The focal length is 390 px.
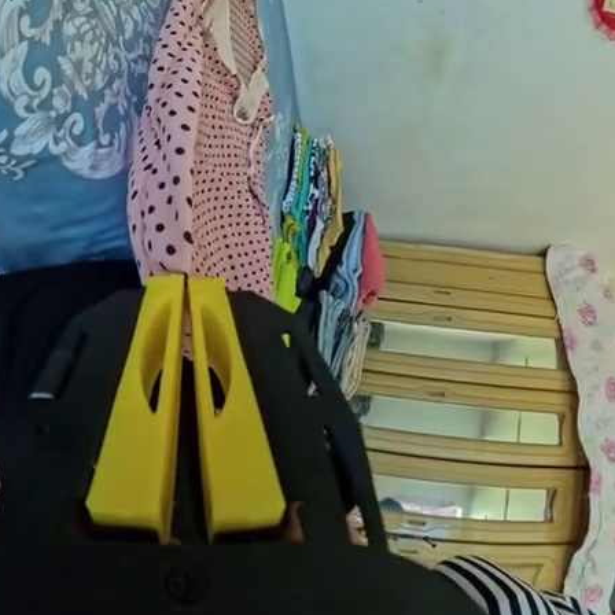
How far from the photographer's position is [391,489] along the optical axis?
70.98 inches

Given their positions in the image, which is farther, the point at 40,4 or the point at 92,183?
the point at 92,183

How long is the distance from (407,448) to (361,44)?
5.553ft

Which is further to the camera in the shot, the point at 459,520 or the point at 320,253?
the point at 459,520

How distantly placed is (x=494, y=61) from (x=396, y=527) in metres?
1.913

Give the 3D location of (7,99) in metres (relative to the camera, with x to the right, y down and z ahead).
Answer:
(-0.188, -0.142, 0.176)

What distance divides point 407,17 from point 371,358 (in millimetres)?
1493

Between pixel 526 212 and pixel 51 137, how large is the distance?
6.896 feet

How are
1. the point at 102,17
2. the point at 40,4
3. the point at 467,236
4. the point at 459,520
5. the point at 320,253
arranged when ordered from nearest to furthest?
the point at 40,4 < the point at 102,17 < the point at 320,253 < the point at 459,520 < the point at 467,236

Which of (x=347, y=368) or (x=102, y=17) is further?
(x=347, y=368)

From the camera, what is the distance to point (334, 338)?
4.837ft

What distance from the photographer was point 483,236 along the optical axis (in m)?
2.078

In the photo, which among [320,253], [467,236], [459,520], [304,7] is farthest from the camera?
[467,236]

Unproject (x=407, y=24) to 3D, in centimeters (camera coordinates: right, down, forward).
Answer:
(37.0, -85.1, 101.3)

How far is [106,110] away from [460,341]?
6.574 feet

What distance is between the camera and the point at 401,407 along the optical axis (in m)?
1.927

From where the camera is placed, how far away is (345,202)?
6.407ft

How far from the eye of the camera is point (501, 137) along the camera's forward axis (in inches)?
55.57

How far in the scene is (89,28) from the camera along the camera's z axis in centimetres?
23.5

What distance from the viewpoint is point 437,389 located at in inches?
74.88

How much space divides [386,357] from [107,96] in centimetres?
184.7

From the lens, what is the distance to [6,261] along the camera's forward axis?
38.5 centimetres

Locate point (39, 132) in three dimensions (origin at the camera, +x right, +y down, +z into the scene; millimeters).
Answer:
(-185, -129, 211)
